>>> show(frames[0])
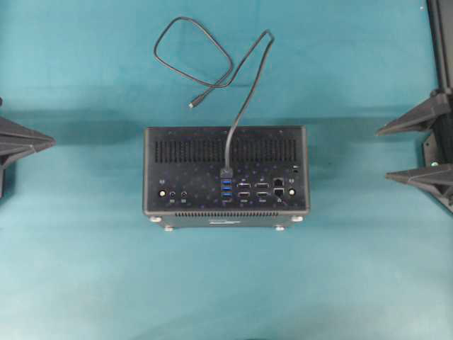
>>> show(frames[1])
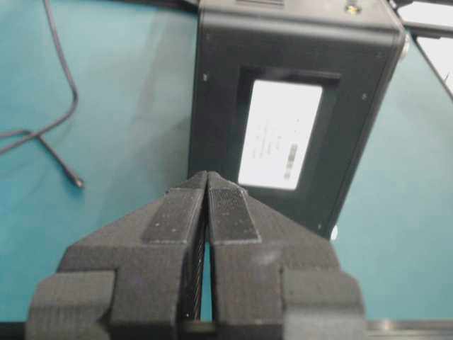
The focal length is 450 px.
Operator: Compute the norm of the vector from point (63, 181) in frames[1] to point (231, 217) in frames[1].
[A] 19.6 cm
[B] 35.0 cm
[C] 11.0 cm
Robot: B
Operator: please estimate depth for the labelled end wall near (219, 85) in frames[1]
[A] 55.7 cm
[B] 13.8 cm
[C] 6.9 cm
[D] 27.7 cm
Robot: D
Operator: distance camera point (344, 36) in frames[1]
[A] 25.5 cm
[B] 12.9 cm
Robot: A
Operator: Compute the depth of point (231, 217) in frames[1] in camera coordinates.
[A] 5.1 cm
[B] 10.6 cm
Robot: B
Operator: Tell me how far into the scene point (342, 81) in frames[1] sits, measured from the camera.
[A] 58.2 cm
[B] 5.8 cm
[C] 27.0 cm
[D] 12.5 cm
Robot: C
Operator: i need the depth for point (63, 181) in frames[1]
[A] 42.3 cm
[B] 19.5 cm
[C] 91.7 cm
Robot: A
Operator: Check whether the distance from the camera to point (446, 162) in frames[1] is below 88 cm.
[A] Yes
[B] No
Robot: A
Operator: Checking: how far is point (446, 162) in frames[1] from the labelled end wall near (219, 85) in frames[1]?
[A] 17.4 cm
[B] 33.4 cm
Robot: B
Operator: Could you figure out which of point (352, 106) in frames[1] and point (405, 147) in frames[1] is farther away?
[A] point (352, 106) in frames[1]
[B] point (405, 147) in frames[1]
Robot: B
